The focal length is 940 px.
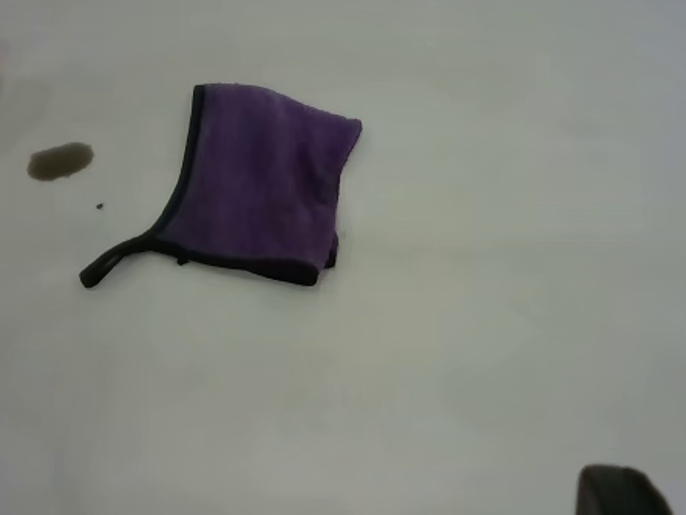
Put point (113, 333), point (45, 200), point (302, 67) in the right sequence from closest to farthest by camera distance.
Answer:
point (113, 333), point (45, 200), point (302, 67)

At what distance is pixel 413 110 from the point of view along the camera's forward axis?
23.83 inches

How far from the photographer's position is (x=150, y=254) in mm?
555

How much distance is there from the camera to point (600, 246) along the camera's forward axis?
54.7 cm

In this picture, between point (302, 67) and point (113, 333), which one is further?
point (302, 67)

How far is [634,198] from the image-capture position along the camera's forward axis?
0.563 meters

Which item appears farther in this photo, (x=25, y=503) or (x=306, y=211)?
(x=306, y=211)

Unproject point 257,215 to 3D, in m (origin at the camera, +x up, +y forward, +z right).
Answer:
(0.025, 0.557, -0.051)

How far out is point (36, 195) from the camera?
58.0 cm

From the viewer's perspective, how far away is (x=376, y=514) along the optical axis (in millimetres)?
469

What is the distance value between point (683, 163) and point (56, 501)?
0.408 meters

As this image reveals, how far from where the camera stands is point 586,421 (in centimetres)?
49.2

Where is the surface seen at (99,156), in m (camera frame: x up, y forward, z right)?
(0.063, 0.594, -0.154)

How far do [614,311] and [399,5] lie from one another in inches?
10.46

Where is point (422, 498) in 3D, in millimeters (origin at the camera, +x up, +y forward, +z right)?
(-122, 473, 40)

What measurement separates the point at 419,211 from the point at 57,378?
229mm

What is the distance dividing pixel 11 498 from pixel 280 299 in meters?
0.176

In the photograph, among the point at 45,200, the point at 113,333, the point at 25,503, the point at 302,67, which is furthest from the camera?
the point at 302,67

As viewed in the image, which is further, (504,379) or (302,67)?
(302,67)

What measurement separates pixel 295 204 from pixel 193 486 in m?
0.175

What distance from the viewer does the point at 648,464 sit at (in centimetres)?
47.9

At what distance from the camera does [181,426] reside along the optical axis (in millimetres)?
498

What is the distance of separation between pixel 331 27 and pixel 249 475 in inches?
12.51
